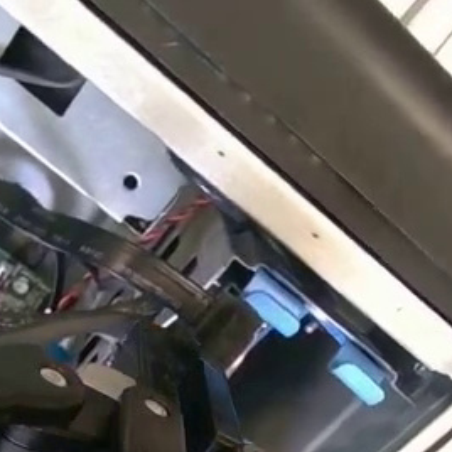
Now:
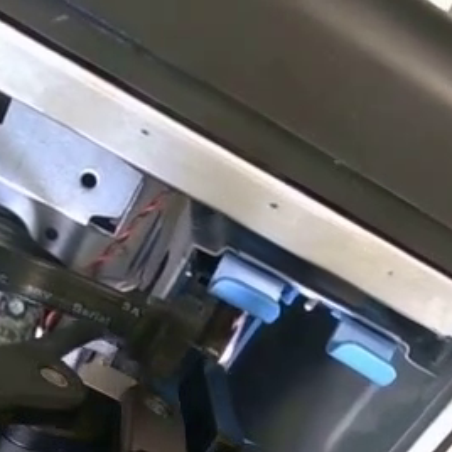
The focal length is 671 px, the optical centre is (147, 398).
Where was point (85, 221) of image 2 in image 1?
[119, 219]
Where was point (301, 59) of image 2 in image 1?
[362, 120]
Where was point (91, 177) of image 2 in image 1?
[134, 180]
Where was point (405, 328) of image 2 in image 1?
[396, 359]
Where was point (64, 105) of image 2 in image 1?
[158, 117]
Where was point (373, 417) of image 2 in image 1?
[348, 434]
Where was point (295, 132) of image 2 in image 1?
[346, 178]
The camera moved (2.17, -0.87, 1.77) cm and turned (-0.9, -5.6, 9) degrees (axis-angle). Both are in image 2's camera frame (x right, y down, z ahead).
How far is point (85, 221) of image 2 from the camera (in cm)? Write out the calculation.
Same point in image 1: (119, 219)
Lens distortion: small
With the camera's turn undone = (119, 219) rotated by (0.9, 5.6, -9) degrees = (156, 209)
Disparity in x = 156 - 85 = 71 px
Pixels from centre = 156 - 147 = 9 px
Depth = (focal length × move right - pixels from centre × move ahead) / disparity = (671 × 2.17 - 9 × 1.77) / 71 = (1456.07 - 15.93) / 71 = 1440.14 / 71 = 20.3 cm
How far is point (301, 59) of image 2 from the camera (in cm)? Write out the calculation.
Same point in image 1: (362, 120)
Lens distortion: small
With the camera's turn undone = (362, 120) rotated by (0.9, 5.6, -9) degrees = (389, 61)
Disparity in x = 389 - 301 = 88 px
Pixels from centre = 389 - 147 = 242 px
Depth = (focal length × move right - pixels from centre × move ahead) / disparity = (671 × 2.17 - 242 × 1.77) / 88 = (1456.07 - 428.34) / 88 = 1027.73 / 88 = 11.7 cm
